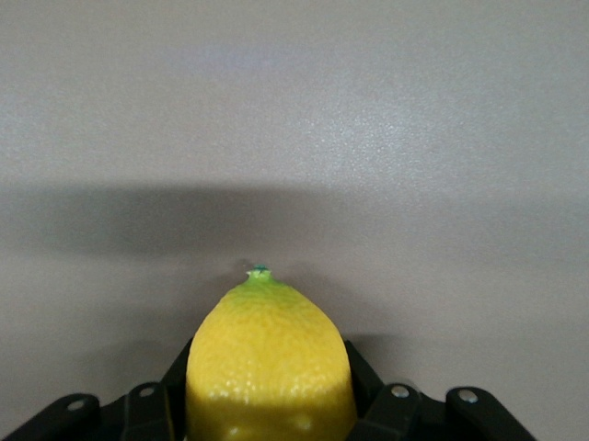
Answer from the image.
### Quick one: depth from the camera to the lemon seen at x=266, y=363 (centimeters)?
That's 10.7 centimeters.

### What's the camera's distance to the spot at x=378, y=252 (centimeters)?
Roughly 15.3 centimeters from the viewpoint.

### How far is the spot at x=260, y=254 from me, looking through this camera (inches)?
Roughly 6.0 inches from the viewpoint.

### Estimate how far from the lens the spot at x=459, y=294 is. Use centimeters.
15.5 centimeters or so.

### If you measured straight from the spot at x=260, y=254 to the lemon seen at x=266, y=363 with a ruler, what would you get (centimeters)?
~5.4 centimeters

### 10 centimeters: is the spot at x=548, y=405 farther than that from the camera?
yes

